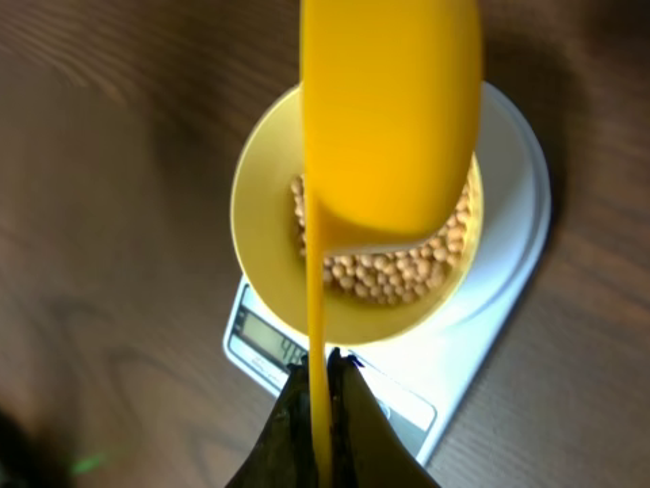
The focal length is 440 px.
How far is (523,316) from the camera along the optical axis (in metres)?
0.232

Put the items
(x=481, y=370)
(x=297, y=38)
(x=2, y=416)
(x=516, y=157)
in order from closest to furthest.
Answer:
(x=516, y=157) → (x=481, y=370) → (x=297, y=38) → (x=2, y=416)

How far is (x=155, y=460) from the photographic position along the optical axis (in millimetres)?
367

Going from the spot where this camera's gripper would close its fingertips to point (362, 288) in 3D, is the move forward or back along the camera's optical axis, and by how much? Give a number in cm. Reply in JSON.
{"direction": "forward", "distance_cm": 12.5}

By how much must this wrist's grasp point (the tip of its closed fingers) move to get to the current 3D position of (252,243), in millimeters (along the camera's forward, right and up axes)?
(124, -33, 35)

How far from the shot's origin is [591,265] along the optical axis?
8.55 inches

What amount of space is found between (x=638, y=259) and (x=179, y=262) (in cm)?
30.0

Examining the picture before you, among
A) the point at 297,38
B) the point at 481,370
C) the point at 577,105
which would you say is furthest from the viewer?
the point at 297,38

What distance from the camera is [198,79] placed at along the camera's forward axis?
341 millimetres

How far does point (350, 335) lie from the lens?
195 mm

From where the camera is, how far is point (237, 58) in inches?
12.69

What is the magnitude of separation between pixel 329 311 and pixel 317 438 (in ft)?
0.485

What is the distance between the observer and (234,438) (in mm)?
324

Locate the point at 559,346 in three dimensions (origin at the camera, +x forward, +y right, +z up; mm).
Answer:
(224, 118, -51)

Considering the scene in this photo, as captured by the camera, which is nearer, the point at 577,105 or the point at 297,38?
the point at 577,105

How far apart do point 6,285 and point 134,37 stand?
1.044 feet

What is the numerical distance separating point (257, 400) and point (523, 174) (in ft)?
0.754

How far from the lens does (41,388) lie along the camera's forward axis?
450 millimetres

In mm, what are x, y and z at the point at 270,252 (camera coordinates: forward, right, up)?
(223, -28, -4)

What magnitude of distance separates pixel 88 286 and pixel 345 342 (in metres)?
0.321

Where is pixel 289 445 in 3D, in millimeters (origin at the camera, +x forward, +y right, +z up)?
(66, -5, -30)

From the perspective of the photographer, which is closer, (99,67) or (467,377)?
(467,377)

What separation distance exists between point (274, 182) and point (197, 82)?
0.168 meters

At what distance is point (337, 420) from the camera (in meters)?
0.072

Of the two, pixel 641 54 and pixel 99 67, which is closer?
pixel 641 54

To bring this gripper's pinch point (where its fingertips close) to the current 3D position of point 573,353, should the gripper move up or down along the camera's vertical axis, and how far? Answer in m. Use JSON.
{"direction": "down", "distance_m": 0.020}

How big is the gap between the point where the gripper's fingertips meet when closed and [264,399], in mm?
232
